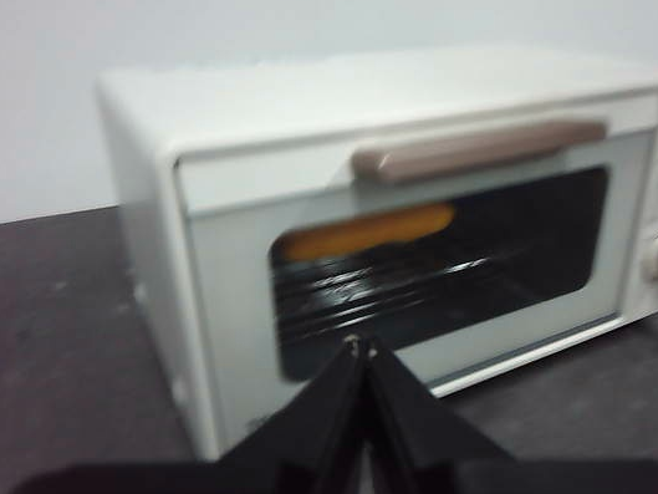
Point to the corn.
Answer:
(366, 229)

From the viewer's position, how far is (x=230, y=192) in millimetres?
235

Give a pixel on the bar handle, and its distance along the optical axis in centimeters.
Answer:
[479,151], 24.7 centimeters

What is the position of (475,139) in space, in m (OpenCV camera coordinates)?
(0.067, -0.049, 0.255)

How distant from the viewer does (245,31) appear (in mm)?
696

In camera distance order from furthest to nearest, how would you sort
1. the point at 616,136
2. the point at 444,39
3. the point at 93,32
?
the point at 444,39 > the point at 93,32 > the point at 616,136

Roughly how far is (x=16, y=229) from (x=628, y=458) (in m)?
0.649

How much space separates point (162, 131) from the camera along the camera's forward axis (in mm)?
235

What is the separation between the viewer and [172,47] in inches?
26.59

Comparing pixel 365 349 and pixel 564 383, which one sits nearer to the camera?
pixel 365 349

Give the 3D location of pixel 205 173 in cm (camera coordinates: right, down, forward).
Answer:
(-4.9, -2.9, 22.8)

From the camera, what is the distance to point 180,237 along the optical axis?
0.234 m

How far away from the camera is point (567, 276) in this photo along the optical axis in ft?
1.208

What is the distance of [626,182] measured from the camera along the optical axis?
0.344m

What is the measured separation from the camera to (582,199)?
0.349 metres

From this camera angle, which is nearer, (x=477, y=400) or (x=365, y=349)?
(x=365, y=349)

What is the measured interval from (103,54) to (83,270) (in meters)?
0.254

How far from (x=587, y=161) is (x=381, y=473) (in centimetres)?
26.8

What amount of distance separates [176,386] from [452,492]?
30.4cm
